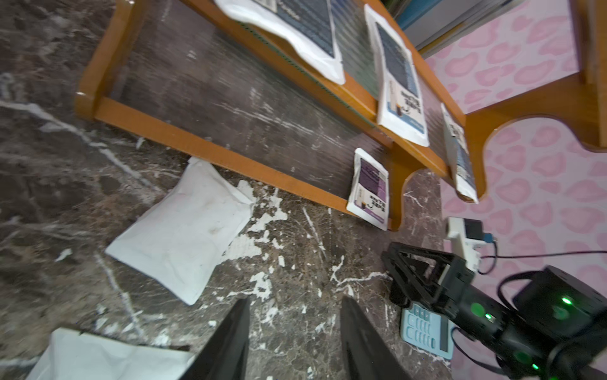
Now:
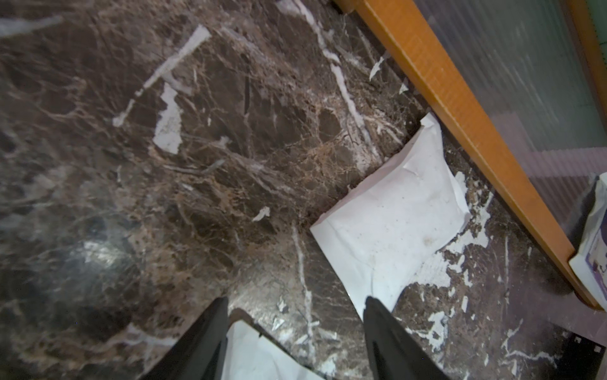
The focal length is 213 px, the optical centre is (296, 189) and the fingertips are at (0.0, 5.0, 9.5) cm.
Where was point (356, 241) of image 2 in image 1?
[148, 248]
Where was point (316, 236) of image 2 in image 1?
[114, 254]
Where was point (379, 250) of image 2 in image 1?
[170, 248]
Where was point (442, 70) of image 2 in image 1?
[174, 134]
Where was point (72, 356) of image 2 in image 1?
out of view
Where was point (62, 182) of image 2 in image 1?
out of view
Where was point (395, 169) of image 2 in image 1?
[171, 195]
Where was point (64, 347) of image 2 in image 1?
out of view
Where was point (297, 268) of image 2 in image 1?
[109, 280]
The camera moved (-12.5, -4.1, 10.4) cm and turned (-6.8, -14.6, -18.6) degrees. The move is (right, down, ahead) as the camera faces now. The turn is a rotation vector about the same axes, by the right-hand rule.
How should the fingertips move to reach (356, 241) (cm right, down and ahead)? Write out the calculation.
Same point in image 1: (148, 248)
Lens distortion: small
Without the rotation = (148, 248) rotated by (6.8, 14.6, 18.6) degrees = (213, 181)
Disparity in x = 213 - 356 = -143 px
Pixels from centre = 213 - 296 = -83 px
Depth = (focal length * move right - pixels from centre * move ahead) / disparity = (213 * (-12.5) - (-83) * 10.4) / (-143) = (-2662.5 - (-863.2)) / (-143) = -1799.3 / (-143) = 12.6 cm
Right of the camera ≈ 3.5 cm
Down from the camera ≈ 2.9 cm
Offset = (right, down, depth) - fingertips = (3.5, 2.9, 12.6) - (0.0, 5.0, 9.5) = (3.5, -2.1, 3.1) cm
Between the fingers? no
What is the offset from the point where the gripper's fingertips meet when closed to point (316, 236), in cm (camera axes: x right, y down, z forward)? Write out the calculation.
Same point in image 1: (114, 254)
Lens distortion: small
Without the rotation = (114, 254) rotated by (6.8, 14.6, 18.6) degrees = (188, 177)
Disparity in x = 188 - 316 = -128 px
Pixels from centre = 188 - 296 = -108 px
Depth = (focal length * move right - pixels from centre * move ahead) / disparity = (213 * (-12.5) - (-108) * 10.4) / (-128) = (-2662.5 - (-1123.2)) / (-128) = -1539.3 / (-128) = 12.0 cm
Right of the camera ≈ 1.1 cm
Down from the camera ≈ 2.5 cm
Offset = (right, down, depth) - fingertips = (1.1, 2.5, 12.0) - (0.0, 5.0, 9.5) = (1.1, -2.5, 2.5) cm
Between the fingers? no
